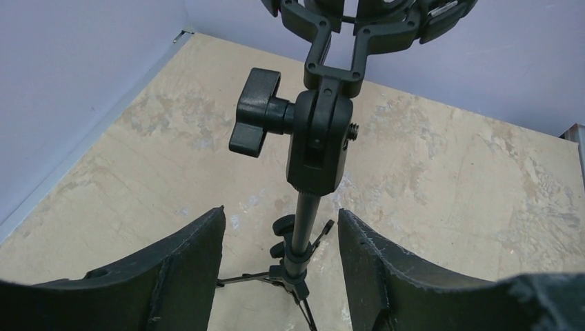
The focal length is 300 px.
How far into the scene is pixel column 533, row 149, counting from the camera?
46.9 centimeters.
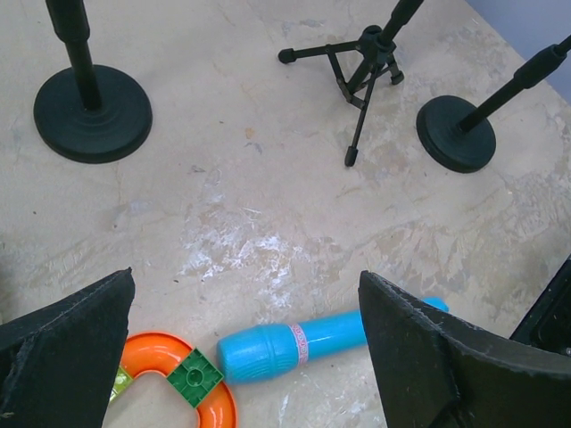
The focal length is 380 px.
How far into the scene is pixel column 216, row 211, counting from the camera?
38.0 centimeters.
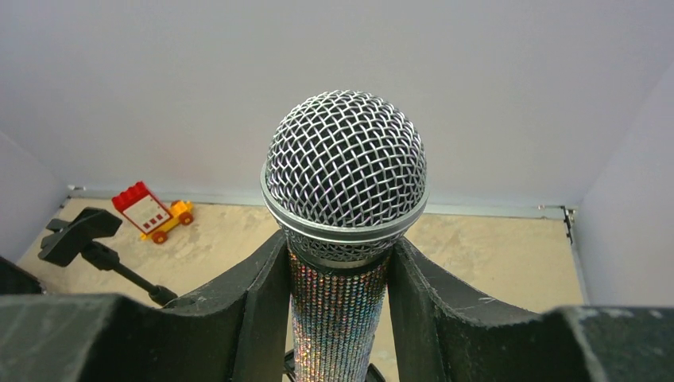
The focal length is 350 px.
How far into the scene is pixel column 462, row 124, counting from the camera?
52.4 centimeters.
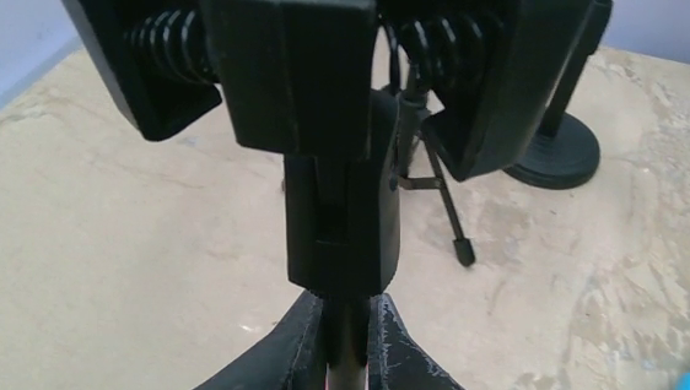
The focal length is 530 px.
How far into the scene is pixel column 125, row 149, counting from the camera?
47.6 centimeters.
